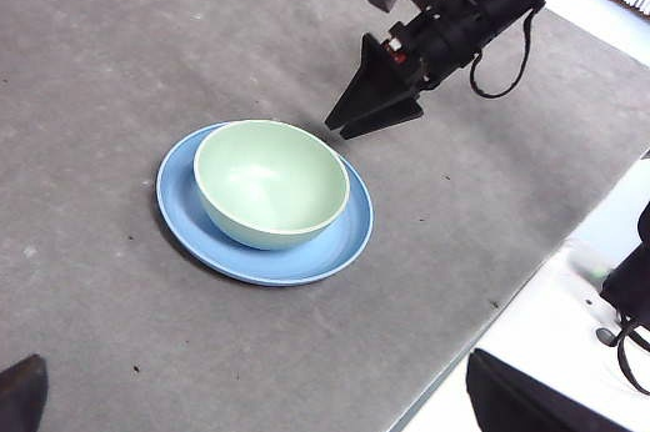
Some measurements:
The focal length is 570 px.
Q: Left or right of the claw is the blue plate @ x=338, y=246?
A: right
Q: What about the green bowl @ x=273, y=186, within 91 centimeters of the jaw tips?
A: yes
Q: How far past the fingertips, in the pointing direction, is the blue plate @ x=338, y=246 (centimetres)?
A: 36.4 centimeters
